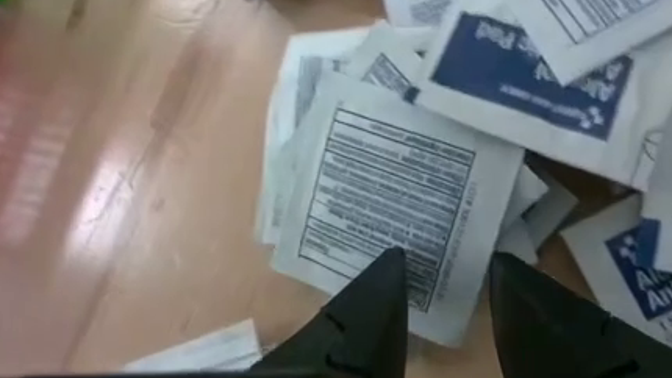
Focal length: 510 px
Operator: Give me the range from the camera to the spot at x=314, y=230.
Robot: 11.8 centimetres
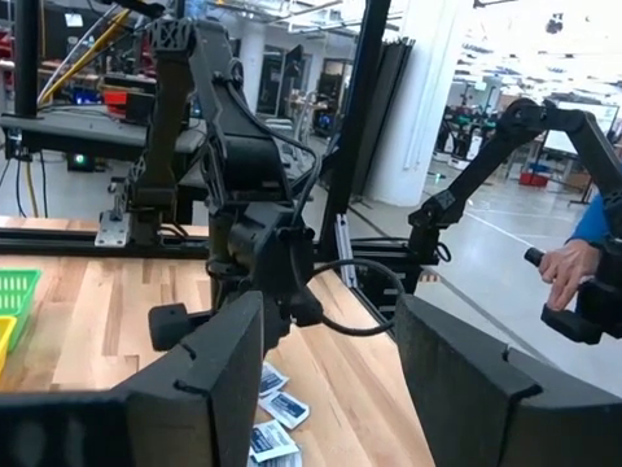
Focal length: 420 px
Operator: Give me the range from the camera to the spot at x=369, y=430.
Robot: 45.5 centimetres
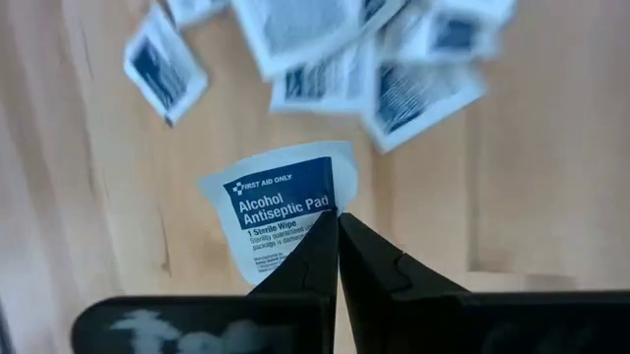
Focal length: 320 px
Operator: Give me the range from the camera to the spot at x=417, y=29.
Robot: 12.4 centimetres
